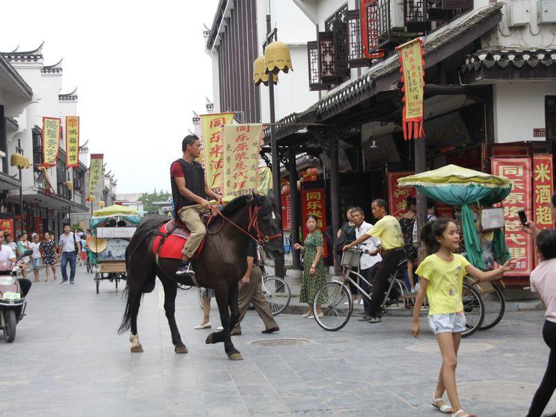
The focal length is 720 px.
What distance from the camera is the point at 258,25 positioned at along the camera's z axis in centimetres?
3312

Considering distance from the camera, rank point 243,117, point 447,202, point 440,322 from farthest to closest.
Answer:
point 243,117 > point 447,202 > point 440,322

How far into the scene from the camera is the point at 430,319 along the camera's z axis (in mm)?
5988

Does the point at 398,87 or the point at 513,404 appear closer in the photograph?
the point at 513,404

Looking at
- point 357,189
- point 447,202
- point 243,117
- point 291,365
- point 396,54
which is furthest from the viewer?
point 243,117

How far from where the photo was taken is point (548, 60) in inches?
461

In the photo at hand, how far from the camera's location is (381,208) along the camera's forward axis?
1142cm

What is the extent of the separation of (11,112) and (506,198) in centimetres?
2831

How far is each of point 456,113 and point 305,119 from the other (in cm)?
392

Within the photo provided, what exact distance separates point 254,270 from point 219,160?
29.6 feet

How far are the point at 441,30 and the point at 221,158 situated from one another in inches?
305

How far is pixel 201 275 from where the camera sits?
9.10 m

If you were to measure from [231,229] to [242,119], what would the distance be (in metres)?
32.0

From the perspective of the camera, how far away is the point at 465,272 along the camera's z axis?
6.20 m

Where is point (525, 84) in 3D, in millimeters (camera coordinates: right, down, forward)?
(4271, -2139, 12470)

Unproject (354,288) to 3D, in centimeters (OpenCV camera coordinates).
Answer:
(129, 134, 1215)

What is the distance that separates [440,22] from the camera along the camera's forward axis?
1434 centimetres

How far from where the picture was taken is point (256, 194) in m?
9.19

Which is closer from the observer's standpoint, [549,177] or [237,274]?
[237,274]

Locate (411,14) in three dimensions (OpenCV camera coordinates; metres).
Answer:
(2.59, -3.76, 13.98)

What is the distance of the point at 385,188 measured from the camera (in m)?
19.7

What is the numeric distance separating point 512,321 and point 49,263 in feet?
63.0

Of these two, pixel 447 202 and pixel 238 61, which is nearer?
pixel 447 202
